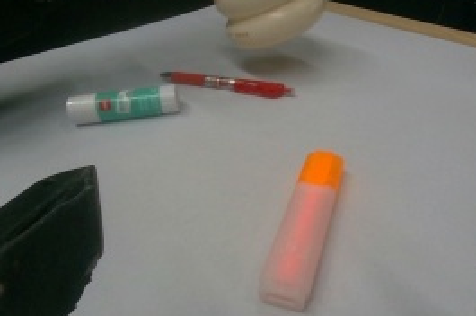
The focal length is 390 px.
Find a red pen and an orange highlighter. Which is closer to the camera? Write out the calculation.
Red pen: pixel (263, 88), depth ≈ 37.0 cm
Orange highlighter: pixel (290, 272), depth ≈ 19.3 cm
Depths: 19.3 < 37.0
Closer: orange highlighter
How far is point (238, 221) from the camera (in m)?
0.244
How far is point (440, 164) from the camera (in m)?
0.272
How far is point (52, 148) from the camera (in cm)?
33.1
